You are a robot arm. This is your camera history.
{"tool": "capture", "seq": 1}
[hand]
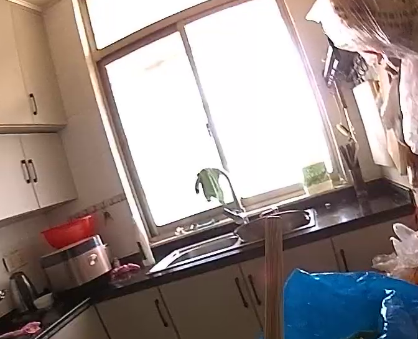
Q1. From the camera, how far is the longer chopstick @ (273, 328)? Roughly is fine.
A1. 0.1 m

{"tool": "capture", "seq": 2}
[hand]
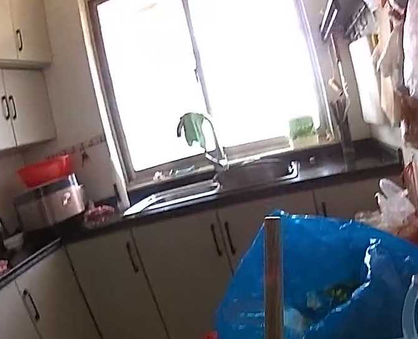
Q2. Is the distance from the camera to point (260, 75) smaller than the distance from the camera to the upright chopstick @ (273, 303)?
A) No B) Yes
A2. A)

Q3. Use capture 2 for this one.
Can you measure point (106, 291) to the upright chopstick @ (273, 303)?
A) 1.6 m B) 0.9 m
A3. A)

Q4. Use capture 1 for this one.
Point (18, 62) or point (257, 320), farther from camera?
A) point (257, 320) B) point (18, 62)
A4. B)

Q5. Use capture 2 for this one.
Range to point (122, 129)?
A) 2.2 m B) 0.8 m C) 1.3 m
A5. A)

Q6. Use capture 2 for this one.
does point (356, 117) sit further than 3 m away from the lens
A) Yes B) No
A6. B)

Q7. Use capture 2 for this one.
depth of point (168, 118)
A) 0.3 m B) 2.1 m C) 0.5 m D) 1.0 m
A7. B)

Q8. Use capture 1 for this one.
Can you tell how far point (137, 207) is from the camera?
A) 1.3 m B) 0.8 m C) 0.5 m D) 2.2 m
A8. D)

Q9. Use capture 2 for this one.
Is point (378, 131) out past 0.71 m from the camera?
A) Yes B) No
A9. A)

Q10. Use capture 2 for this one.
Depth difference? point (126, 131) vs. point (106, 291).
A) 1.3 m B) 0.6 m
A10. B)

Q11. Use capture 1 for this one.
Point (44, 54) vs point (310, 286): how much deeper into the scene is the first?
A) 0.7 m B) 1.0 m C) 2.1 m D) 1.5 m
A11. D)

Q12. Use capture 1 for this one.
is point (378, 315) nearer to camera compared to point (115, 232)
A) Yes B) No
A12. A)

